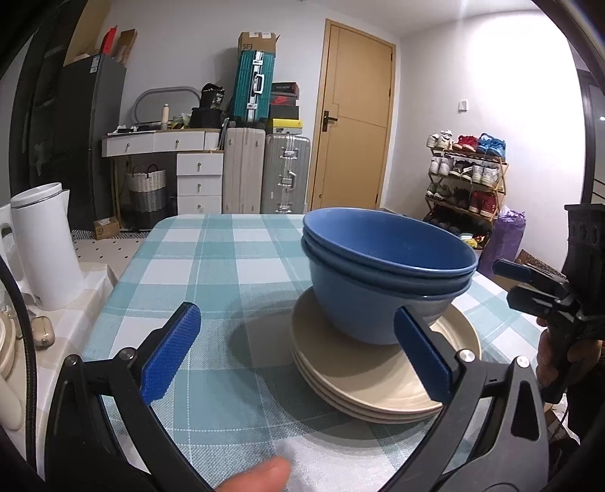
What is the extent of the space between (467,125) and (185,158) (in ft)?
9.355

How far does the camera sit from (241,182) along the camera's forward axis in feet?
6.443

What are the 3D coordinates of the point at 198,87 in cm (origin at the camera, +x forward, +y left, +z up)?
(203.1, 108.0, 163.2)

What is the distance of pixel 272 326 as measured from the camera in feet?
0.924

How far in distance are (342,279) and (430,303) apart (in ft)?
0.245

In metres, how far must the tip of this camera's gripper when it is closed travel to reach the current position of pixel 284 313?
0.195

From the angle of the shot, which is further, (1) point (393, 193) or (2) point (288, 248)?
(1) point (393, 193)

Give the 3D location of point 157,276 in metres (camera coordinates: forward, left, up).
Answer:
(0.339, 0.234, -0.071)

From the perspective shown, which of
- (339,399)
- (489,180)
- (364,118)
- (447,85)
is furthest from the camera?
(364,118)

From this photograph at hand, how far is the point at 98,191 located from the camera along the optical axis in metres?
1.538

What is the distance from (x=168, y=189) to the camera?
196.3cm

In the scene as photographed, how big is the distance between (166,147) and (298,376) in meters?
2.018

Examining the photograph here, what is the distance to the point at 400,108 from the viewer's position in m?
2.848

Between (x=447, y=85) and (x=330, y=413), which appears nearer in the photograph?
(x=330, y=413)

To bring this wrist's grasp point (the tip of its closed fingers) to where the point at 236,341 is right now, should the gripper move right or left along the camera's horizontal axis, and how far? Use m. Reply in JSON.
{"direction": "left", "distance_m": 0.069}

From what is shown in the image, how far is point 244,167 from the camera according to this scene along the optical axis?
6.297 feet

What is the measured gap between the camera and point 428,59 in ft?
6.678

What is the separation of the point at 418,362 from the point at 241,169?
2.014 meters

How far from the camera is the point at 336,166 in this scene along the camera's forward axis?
2955 millimetres

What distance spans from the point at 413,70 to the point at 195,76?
2891 millimetres

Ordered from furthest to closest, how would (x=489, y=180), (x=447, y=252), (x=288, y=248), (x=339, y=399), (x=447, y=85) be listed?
(x=447, y=85) → (x=489, y=180) → (x=288, y=248) → (x=447, y=252) → (x=339, y=399)

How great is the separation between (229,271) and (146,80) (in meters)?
2.788

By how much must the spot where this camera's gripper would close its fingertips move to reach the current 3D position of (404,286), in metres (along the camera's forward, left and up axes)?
(0.022, -0.079, -0.002)

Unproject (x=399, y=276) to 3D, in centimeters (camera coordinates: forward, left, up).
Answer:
(15.3, -7.4, -2.9)

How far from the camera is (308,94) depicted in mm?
2497

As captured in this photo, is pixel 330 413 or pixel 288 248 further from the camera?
pixel 288 248

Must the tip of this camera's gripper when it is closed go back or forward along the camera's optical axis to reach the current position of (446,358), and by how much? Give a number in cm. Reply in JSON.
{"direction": "back", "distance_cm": 7.0}
